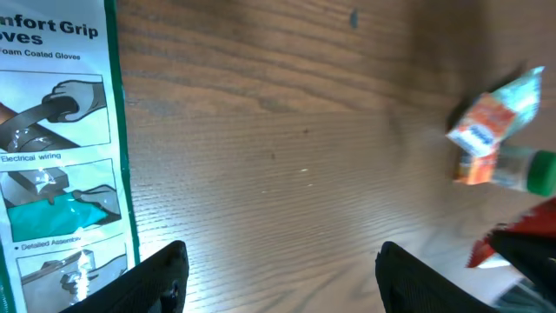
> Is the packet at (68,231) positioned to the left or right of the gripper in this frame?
For the packet at (68,231), it's left.
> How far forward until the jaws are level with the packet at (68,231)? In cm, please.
The packet at (68,231) is 5.0 cm ahead.
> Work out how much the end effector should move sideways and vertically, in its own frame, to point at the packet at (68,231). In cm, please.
It's 11.7 cm to the left and 3.4 cm down in the gripper's frame.
